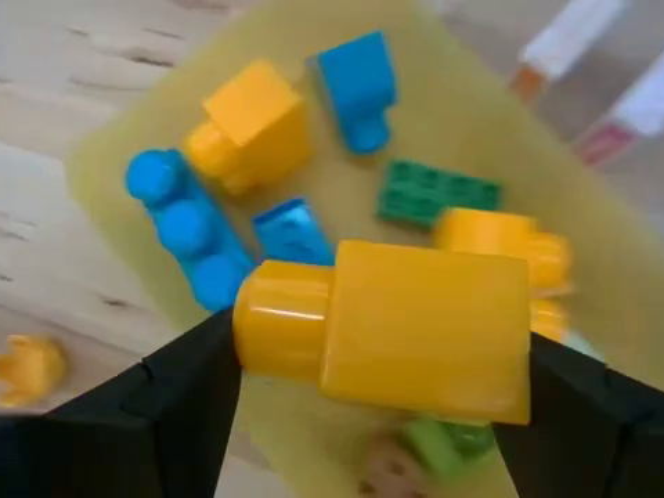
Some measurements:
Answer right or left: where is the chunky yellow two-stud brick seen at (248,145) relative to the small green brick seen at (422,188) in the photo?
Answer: left
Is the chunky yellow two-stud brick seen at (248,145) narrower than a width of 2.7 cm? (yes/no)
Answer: No.
